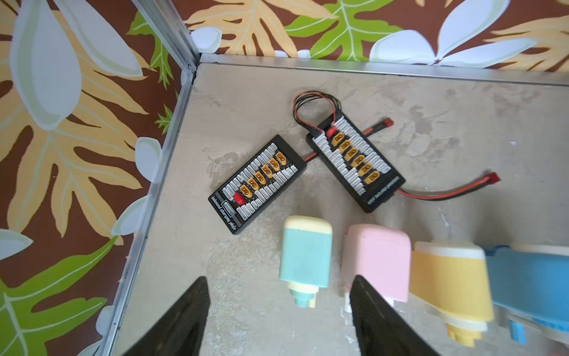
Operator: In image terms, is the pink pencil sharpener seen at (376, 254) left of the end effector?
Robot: no
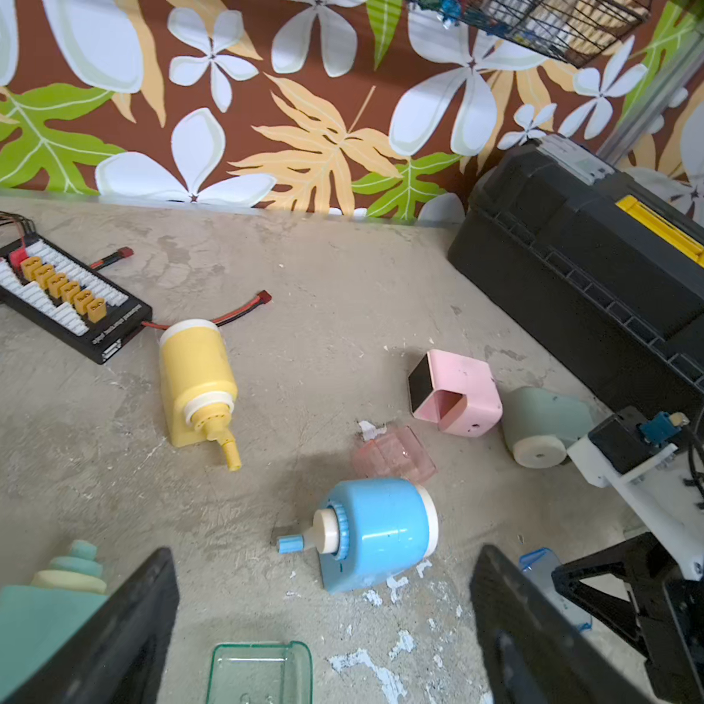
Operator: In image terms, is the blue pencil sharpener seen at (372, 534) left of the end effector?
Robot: no
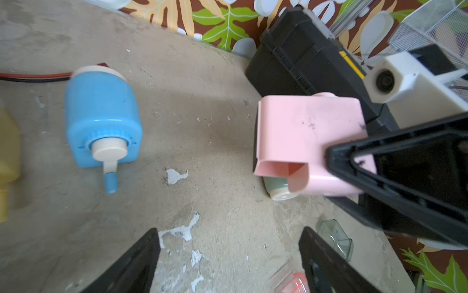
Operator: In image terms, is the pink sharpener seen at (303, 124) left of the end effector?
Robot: no
